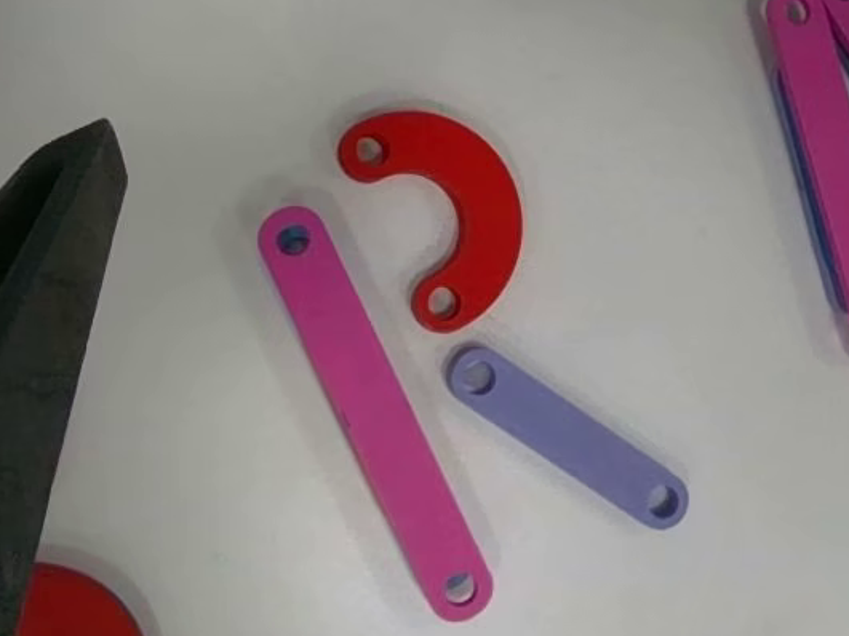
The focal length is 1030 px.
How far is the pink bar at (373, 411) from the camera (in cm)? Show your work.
Actual span ≈ 13.1 cm
Endpoints: (278, 210), (471, 617)
Apparent span = √((471 − 278)² + (617 − 210)²) = 450 px
Depth = focal length × actual span ÷ apparent span = 1030 × 13.1 ÷ 450 = 30.0 cm
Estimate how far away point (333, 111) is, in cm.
31.2
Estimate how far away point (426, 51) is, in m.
0.320
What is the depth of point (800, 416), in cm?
33.7
